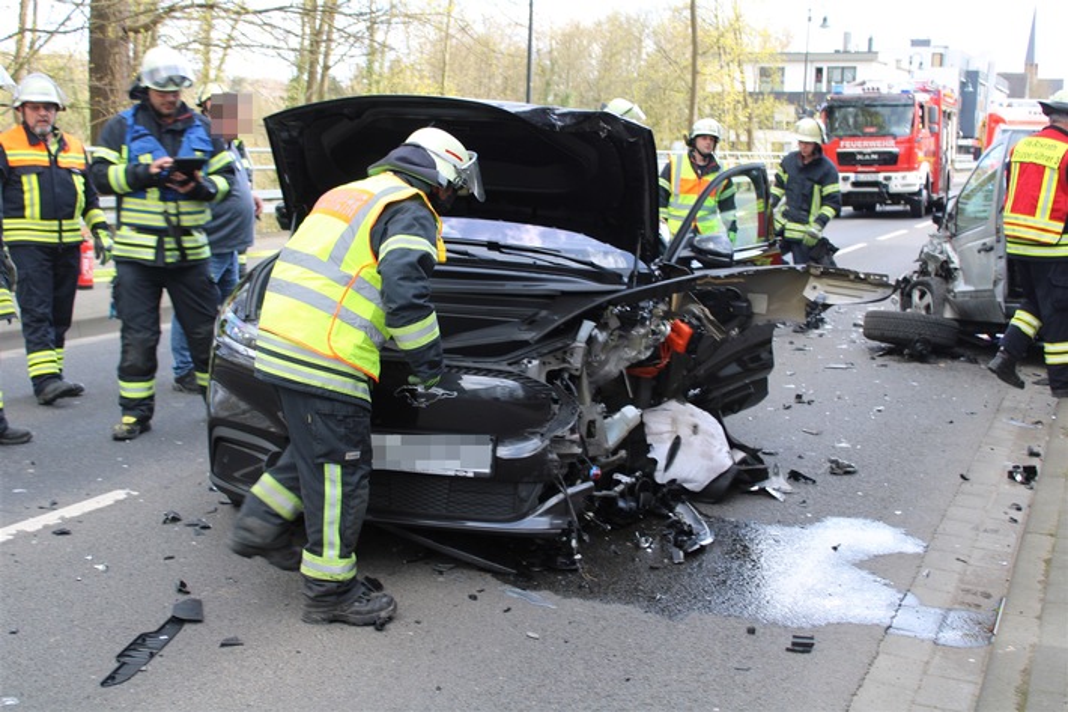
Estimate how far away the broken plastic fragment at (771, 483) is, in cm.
553.5
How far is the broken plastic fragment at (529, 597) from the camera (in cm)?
406.6
